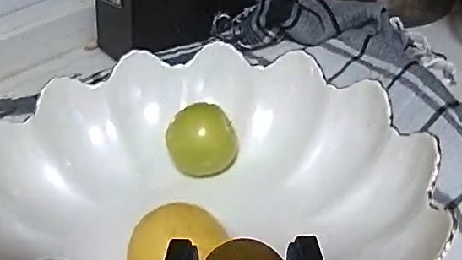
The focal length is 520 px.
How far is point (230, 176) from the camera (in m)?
0.353
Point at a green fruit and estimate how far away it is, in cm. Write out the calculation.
Location: (202, 139)
Opposite edges: (186, 106), (216, 174)
Apparent size = √((216 − 186)² + (174 − 106)²) = 74 px
Physical size ≈ 4.8 cm
Depth = focal length × physical size / apparent size = 520 × 4.8 / 74 = 33.7 cm
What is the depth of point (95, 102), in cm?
36.6
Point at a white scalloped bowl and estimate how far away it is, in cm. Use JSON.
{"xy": [57, 185], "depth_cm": 34.0}
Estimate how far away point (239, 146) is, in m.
0.364
